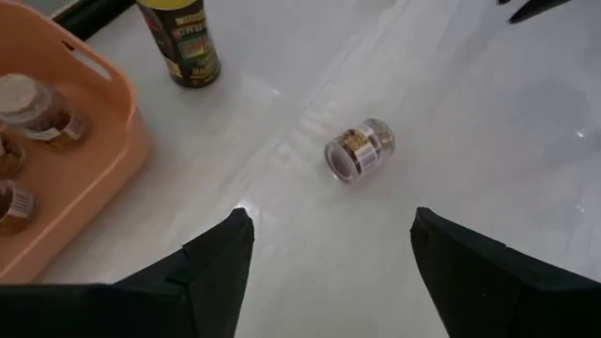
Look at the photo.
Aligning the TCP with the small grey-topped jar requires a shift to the right.
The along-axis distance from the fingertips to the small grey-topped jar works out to 0.146 m.
